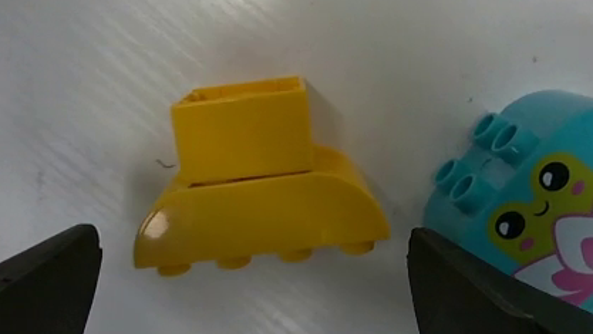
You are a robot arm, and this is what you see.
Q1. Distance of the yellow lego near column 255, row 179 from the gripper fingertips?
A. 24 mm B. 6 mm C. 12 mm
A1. A.

